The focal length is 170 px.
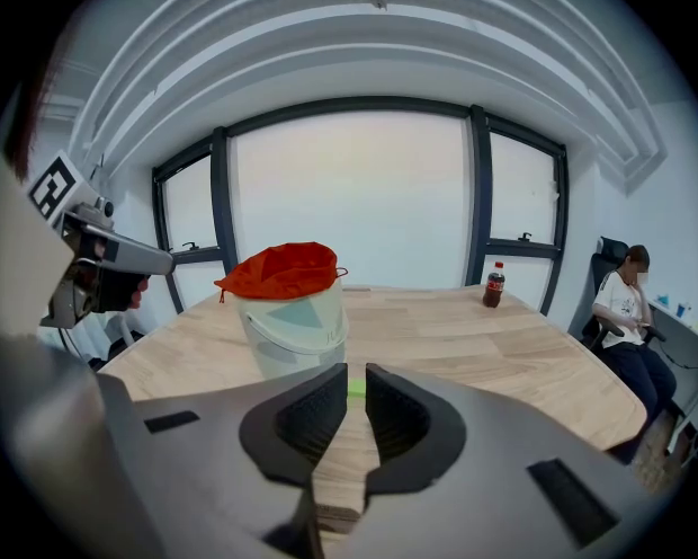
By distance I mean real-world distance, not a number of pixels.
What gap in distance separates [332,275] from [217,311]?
0.60 meters

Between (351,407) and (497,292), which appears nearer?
(351,407)

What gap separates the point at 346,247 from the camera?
104.8 cm

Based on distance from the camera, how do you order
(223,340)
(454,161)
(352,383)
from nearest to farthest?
(352,383), (223,340), (454,161)

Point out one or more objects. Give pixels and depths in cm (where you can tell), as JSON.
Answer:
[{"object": "container", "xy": [289, 318], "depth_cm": 20.6}, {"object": "seated person", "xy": [627, 307]}, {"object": "green block", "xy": [354, 388], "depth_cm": 26.1}]

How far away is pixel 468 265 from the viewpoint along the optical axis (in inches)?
38.15

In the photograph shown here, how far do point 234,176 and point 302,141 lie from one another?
1.780ft

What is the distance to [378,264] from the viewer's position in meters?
1.06

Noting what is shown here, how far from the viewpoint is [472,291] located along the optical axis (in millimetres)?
640

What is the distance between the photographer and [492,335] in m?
0.36

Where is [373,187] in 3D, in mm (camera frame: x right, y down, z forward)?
(140, -538, 920)

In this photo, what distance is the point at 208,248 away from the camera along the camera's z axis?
1.11m

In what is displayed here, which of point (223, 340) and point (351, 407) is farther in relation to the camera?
point (223, 340)

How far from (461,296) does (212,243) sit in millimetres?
1645

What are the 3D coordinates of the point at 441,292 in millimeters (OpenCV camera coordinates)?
(385, 54, 651)

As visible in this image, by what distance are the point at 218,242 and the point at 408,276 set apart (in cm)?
133.4

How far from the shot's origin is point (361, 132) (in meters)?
0.82

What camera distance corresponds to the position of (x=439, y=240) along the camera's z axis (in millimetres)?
970
